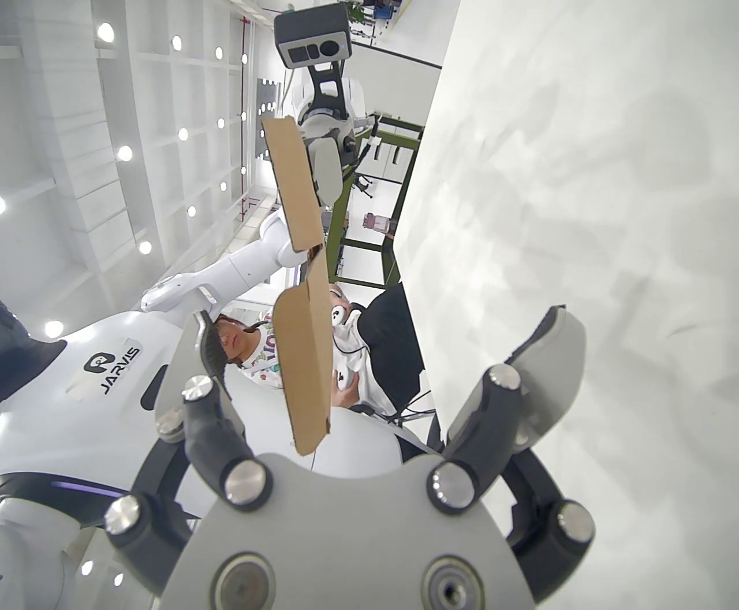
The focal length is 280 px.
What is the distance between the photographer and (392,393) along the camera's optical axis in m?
0.894

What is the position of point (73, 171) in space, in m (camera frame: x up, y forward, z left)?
(1.713, 3.461, 3.922)

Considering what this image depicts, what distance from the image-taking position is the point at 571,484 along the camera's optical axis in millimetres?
182

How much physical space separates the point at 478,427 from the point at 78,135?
5.558m

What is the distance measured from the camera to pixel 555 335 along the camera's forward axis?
0.256 feet

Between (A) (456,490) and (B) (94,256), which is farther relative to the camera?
(B) (94,256)

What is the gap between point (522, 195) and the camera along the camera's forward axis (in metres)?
0.277

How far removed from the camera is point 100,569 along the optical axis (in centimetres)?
293.9

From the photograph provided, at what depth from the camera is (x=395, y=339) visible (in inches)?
32.32

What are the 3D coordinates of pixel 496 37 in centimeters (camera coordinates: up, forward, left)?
(36.1, 34.9, -19.3)

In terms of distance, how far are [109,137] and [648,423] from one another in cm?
592.0

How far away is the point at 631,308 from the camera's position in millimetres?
160

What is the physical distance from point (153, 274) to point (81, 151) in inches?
87.89

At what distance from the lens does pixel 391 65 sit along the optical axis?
50.90 inches

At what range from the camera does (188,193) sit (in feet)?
17.710

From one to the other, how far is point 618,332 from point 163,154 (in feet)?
20.377

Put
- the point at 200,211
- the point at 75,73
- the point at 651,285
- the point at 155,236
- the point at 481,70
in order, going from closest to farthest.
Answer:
1. the point at 651,285
2. the point at 481,70
3. the point at 75,73
4. the point at 155,236
5. the point at 200,211

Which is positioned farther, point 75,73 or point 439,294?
point 75,73

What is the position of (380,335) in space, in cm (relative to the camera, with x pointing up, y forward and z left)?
(-12.2, 83.5, -6.4)

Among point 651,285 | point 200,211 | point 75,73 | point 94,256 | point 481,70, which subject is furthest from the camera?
point 200,211

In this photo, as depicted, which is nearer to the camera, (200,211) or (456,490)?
(456,490)

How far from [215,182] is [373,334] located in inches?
260.39

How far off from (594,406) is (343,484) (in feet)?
0.672
